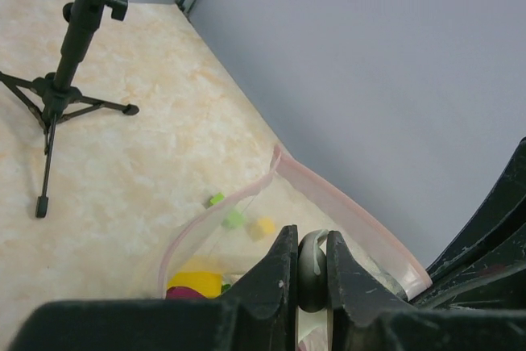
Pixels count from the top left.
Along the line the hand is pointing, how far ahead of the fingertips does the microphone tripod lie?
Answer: That'd be 0.219m.
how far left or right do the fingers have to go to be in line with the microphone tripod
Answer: Something like 0.192m to the left.
